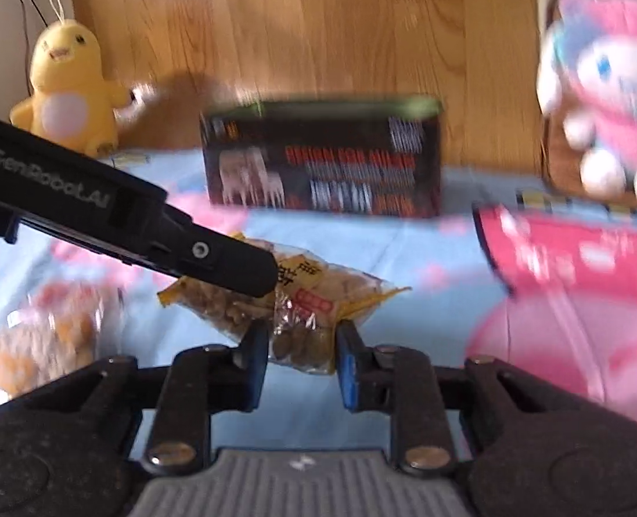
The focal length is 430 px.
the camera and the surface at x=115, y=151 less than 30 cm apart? nope
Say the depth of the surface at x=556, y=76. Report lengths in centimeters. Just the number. 33.1
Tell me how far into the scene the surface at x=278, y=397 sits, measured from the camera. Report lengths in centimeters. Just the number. 18.1
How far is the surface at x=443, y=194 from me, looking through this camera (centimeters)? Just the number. 36.9
